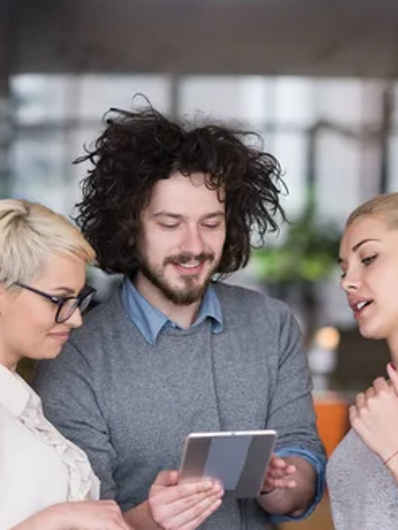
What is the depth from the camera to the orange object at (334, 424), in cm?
614.8
